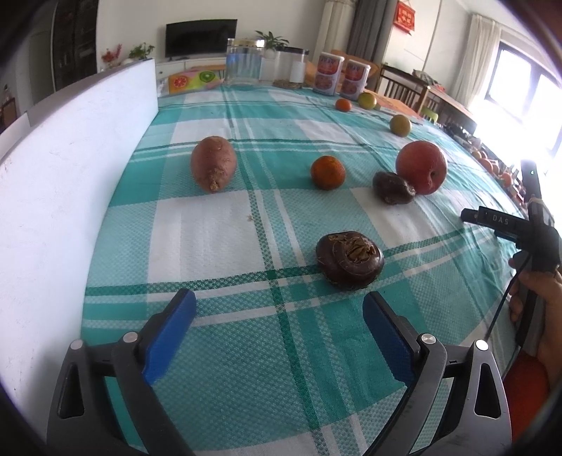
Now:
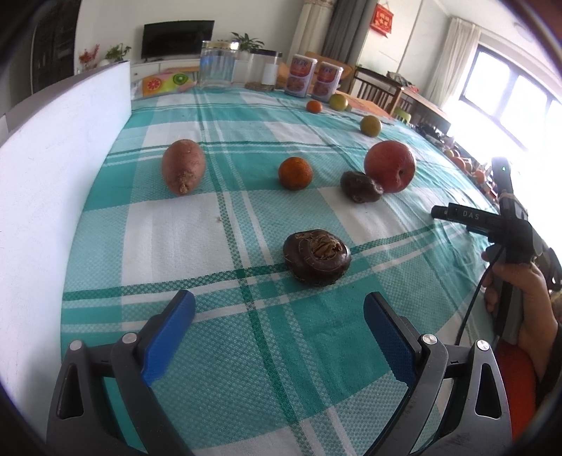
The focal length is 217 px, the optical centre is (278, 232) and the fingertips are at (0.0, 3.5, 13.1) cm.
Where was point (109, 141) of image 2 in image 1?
[135, 137]
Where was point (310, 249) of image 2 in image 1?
[344, 252]
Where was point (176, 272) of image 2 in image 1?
[206, 271]
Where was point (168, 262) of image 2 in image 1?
[197, 261]
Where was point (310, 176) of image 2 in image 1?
[343, 175]
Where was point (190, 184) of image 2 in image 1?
[221, 181]
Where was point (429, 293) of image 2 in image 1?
[457, 300]
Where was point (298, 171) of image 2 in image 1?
[331, 170]
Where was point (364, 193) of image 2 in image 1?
[396, 194]
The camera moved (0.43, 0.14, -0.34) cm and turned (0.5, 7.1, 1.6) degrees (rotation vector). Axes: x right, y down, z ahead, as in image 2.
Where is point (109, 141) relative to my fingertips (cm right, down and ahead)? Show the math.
Match in image 1: (135, 137)
Lens distortion: too large to triangulate
Estimated depth ≈ 18.6 cm
Right of the camera ≈ -20.5 cm
Down from the camera ≈ -11.0 cm
Offset = (right, down, depth) - fingertips = (-20.5, -11.0, 18.6) - (0.0, 3.5, 13.1) = (-20.5, -14.5, 5.5) cm
Would closing now pinch that exact spot? no
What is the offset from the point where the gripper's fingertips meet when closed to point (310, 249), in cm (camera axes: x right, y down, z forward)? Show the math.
Match in image 1: (344, 252)
Lens distortion: small
With the camera's turn undone = (344, 252) rotated by (-0.5, -7.1, -1.6) degrees = (316, 252)
Parallax in x = 316 - 310 = 6 px, too small to triangulate
Estimated depth ≈ 13.5 cm
Right of the camera = (x - centre x) × depth / focal length = (310 - 278) × 13.5 / 217 = 2.0 cm
Down from the camera = (y - centre y) × depth / focal length = (249 - 232) × 13.5 / 217 = 1.1 cm
Offset = (right, down, depth) - fingertips = (2.0, 1.1, 13.5) - (0.0, 3.5, 13.1) = (2.0, -2.4, 0.4) cm
Would closing now pinch that exact spot? no
